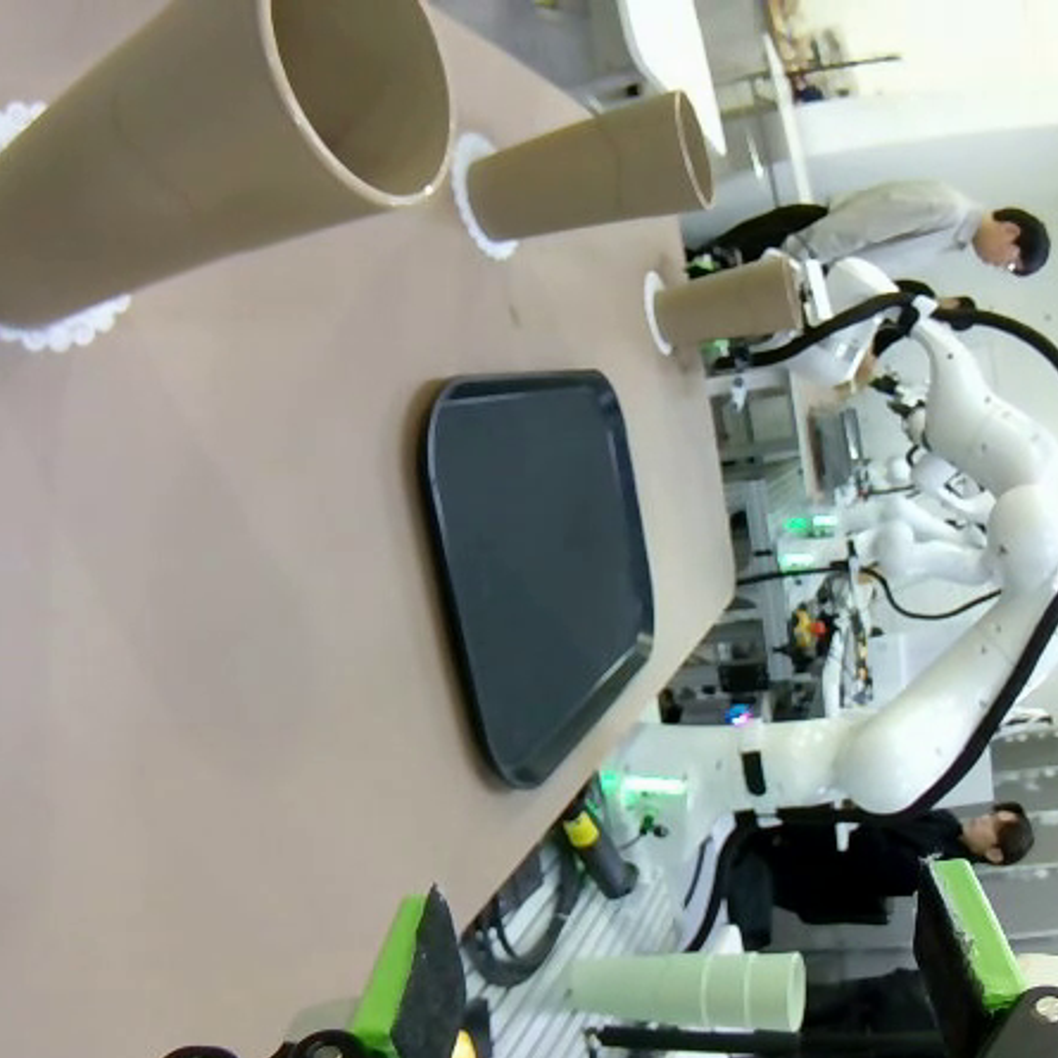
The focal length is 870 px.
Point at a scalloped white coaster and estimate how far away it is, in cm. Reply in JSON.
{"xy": [3, 124], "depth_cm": 21.8}
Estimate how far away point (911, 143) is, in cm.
353.3
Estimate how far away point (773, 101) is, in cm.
339.8
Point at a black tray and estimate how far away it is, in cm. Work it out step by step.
Position in the image: (536, 529)
Edges: (510, 377), (574, 745)
Apparent size = √((574 − 510)² + (745 − 377)²) = 374 px
Physical size ≈ 26.3 cm
Depth = focal length × physical size ÷ apparent size = 870 × 26.3 ÷ 374 = 61.2 cm
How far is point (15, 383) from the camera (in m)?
0.236
